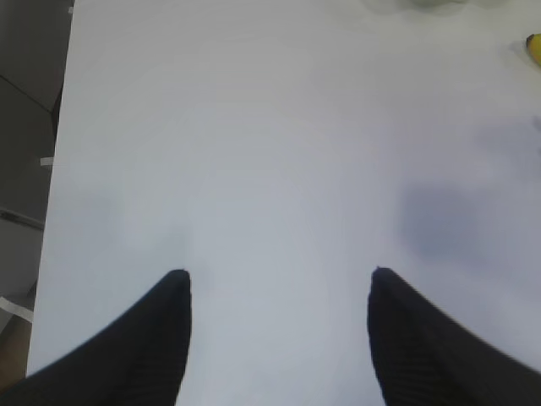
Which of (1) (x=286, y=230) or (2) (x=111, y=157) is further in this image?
(2) (x=111, y=157)

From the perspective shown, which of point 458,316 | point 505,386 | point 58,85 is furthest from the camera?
point 58,85

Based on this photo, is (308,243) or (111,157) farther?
(111,157)

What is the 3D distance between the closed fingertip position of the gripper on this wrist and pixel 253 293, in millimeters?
277

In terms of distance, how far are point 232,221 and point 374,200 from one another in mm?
141

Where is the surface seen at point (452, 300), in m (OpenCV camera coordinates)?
(0.156, 0.096, 0.360)

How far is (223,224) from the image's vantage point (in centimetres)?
41.7

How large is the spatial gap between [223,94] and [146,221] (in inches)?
6.44

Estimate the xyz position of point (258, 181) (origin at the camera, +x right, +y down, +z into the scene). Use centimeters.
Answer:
(-1.3, -0.8, 42.7)

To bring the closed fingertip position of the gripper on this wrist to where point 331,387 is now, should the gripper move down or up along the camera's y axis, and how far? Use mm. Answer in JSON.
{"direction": "down", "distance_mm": 136}

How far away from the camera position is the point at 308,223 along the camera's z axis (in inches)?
15.88

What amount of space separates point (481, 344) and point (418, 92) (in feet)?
1.28

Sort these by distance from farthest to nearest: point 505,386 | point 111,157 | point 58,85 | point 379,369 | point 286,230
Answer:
1. point 58,85
2. point 111,157
3. point 286,230
4. point 379,369
5. point 505,386

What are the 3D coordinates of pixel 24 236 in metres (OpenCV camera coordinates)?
(-0.645, 0.124, 1.095)

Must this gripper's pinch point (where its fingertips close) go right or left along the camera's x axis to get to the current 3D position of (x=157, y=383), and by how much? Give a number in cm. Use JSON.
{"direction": "left", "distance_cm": 2.7}

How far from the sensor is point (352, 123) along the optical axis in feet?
1.42

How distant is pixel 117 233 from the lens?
1.419ft

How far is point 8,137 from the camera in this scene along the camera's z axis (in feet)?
3.68

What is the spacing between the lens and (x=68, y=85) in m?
0.51

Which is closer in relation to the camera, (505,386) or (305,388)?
(505,386)

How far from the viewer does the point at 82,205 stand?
45.1 cm

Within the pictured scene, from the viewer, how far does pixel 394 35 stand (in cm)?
45.9

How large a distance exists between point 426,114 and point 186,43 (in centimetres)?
28.9

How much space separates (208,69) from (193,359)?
1.023 ft

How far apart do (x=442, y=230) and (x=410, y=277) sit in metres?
0.05

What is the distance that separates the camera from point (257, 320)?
1.249 ft

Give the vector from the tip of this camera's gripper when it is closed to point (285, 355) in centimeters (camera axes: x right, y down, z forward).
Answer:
(1.0, 11.5, 24.7)
